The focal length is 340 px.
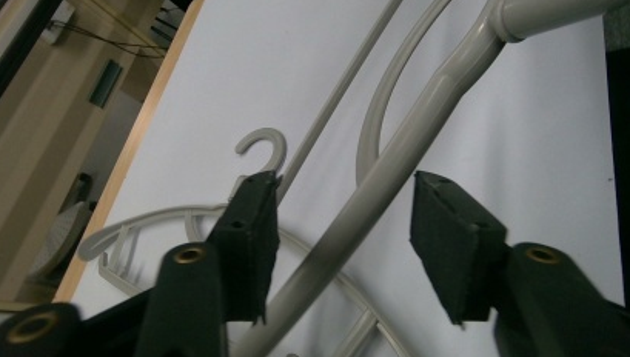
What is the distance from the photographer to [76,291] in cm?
39.4

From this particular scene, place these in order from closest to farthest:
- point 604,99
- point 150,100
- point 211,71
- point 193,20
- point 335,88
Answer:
point 604,99
point 335,88
point 211,71
point 150,100
point 193,20

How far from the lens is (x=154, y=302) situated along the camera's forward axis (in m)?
0.057

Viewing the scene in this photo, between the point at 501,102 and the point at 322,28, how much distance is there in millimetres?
207

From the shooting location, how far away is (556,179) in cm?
18.5

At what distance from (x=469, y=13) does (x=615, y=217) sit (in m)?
0.179

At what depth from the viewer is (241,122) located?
0.361 metres

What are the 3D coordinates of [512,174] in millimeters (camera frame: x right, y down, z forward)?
(117, -2, 198)

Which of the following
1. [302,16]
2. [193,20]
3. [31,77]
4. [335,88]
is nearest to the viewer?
[335,88]

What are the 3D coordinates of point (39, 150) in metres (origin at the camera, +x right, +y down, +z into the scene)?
(-1.001, -0.103, 1.194)

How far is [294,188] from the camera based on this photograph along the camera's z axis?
0.283 m

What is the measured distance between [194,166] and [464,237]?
343 mm

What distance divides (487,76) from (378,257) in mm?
146

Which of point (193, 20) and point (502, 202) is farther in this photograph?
point (193, 20)

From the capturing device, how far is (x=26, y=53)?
903 millimetres

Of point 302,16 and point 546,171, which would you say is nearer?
point 546,171

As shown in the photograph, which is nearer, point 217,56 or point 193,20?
point 217,56

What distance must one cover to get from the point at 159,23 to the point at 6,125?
84.8 cm

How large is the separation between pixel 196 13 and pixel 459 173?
563mm

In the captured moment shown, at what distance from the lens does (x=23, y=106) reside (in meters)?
1.156

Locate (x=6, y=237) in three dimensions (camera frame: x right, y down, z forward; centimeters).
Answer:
(-104.6, 20.2, 111.7)

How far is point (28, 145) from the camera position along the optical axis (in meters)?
1.164

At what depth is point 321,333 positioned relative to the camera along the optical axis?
0.220 m
